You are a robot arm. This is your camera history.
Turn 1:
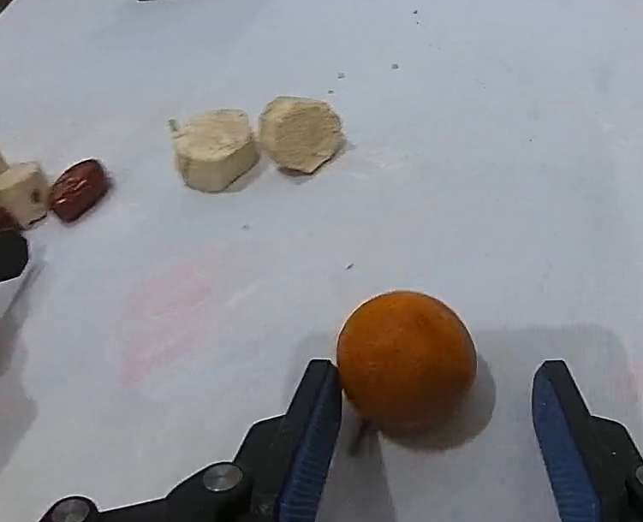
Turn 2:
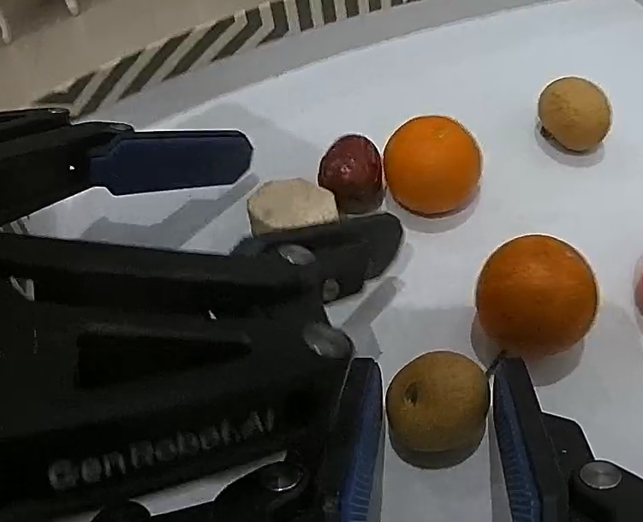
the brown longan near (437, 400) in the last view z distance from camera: 110 millimeters
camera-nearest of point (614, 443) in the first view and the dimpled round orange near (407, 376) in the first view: point (614, 443) in the first view
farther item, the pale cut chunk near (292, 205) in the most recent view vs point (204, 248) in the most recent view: point (204, 248) in the most recent view
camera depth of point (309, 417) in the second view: 85 millimeters
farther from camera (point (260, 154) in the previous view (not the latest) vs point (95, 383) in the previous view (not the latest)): point (260, 154) in the previous view (not the latest)
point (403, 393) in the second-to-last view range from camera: 109 millimeters
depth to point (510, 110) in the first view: 187 millimeters
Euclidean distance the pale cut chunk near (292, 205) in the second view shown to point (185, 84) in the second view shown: 101 millimeters
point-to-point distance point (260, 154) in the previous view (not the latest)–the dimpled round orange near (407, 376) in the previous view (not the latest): 121 millimeters
